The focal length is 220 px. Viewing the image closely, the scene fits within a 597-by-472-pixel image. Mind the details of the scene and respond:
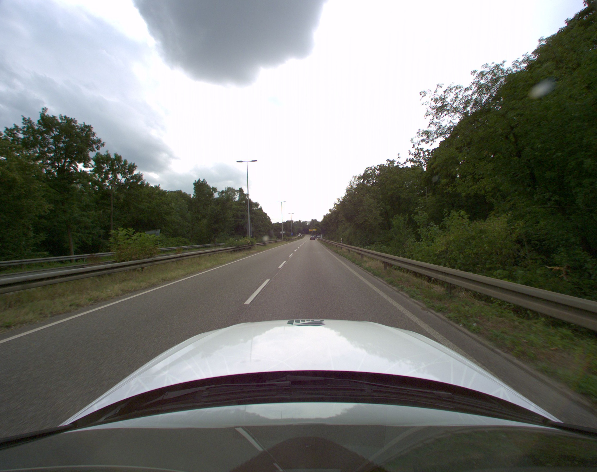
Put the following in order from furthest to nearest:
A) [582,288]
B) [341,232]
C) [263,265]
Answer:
[341,232], [263,265], [582,288]

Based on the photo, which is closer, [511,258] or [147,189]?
[511,258]

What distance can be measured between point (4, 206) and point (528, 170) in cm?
2937

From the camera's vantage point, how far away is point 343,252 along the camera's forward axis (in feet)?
57.2

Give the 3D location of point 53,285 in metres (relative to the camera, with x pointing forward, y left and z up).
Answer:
(5.71, 6.36, -1.29)

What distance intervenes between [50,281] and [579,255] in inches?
551

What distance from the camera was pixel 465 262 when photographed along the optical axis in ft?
27.4

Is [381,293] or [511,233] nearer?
[381,293]

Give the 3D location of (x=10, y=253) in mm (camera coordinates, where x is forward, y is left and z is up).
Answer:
(17001, 22269, -1437)

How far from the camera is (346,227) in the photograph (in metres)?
45.6

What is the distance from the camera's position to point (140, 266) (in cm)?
844

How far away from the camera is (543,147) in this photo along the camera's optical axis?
16.2 ft

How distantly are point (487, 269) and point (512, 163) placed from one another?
4.16 metres

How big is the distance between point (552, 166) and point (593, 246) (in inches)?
101

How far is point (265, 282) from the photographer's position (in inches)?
296

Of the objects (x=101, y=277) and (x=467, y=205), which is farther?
(x=467, y=205)

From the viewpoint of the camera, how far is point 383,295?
18.5ft

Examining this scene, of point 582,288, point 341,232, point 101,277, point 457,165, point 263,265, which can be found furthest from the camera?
point 341,232

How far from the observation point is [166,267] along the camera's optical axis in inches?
388

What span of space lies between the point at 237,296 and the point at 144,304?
2.09 meters

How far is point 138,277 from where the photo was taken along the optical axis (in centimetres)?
799

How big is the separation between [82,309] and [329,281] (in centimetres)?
638

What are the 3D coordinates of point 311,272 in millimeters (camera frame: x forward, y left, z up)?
(9480, -380, -1579)
